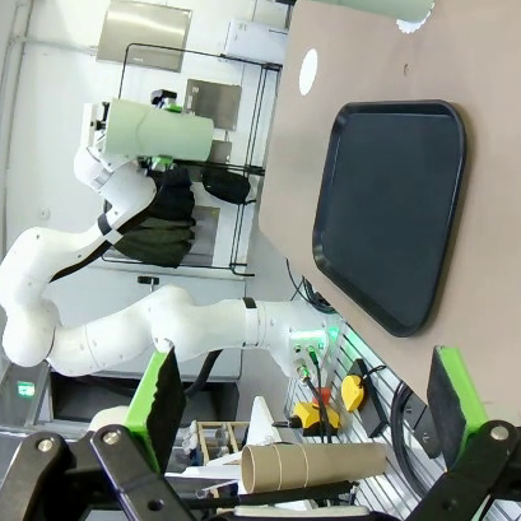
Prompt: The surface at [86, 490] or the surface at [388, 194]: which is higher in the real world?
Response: The one that's higher is the surface at [86, 490].

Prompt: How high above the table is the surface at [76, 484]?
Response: The surface at [76, 484] is 32 cm above the table.

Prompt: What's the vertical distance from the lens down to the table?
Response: The camera is 30 cm above the table.

